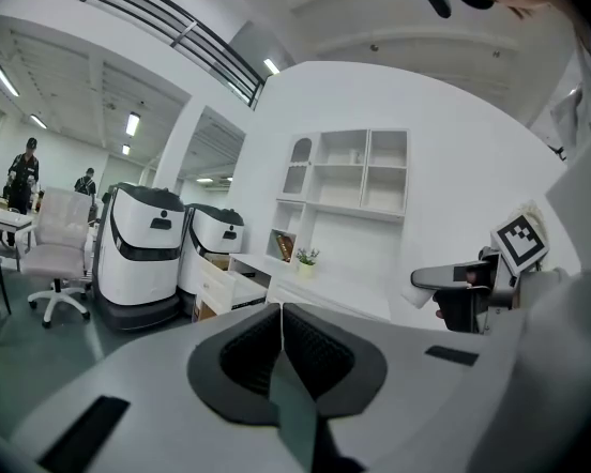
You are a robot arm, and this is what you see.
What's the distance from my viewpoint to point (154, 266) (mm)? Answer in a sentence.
Point (154, 266) sits 904 millimeters from the camera.
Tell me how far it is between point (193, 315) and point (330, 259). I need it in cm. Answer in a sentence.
The direct distance between point (193, 315) and point (330, 259) works out to 125.9 centimeters.
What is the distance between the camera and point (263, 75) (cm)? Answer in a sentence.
The range from the camera to point (263, 75) is 225.3 centimeters.
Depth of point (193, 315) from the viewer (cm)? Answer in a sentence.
The estimated depth of point (193, 315) from the camera is 116.4 centimeters.
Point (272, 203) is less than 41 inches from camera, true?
no
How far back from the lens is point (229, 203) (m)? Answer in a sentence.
Along the camera's viewing axis, point (229, 203) is 2.108 meters out.
